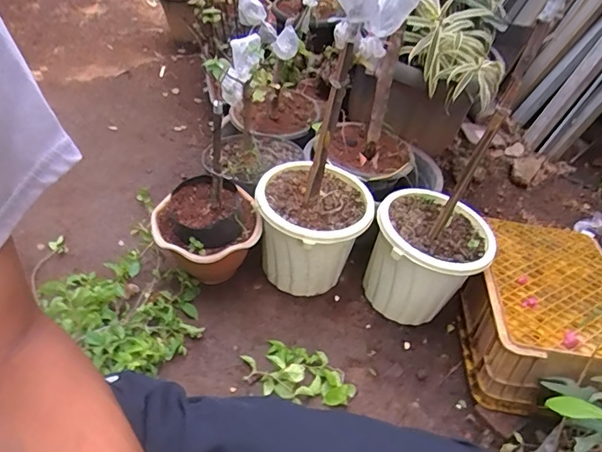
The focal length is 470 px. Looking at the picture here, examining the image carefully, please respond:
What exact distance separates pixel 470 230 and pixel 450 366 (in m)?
0.318

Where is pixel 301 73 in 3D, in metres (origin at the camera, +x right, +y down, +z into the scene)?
(0.000, -0.531, 1.712)

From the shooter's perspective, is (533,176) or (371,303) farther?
(533,176)

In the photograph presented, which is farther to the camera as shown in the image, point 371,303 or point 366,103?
point 366,103

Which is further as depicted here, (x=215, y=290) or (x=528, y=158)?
(x=528, y=158)

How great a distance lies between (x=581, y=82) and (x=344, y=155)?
1119 millimetres

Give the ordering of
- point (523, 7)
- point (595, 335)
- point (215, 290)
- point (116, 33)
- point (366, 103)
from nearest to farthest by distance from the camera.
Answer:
point (595, 335) → point (215, 290) → point (366, 103) → point (523, 7) → point (116, 33)

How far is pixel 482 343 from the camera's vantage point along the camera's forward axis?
1.027 m

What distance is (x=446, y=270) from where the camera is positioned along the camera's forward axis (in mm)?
996

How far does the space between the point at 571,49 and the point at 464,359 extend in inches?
60.14

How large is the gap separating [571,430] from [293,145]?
2.986 ft

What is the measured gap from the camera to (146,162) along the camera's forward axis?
5.049 feet

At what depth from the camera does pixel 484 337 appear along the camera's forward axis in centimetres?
102.0

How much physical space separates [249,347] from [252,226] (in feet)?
0.893

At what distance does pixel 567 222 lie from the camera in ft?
5.440

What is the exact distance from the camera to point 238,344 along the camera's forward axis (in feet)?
3.442

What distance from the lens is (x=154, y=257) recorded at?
1202 mm

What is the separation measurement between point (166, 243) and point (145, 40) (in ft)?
4.767

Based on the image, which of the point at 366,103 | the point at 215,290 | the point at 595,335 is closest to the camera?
the point at 595,335

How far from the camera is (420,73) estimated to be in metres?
1.318

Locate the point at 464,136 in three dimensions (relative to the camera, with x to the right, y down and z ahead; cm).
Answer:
(61.2, -33.2, 183.9)

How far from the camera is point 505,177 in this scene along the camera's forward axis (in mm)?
1728

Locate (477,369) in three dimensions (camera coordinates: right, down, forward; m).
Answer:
(0.382, 0.314, 1.022)
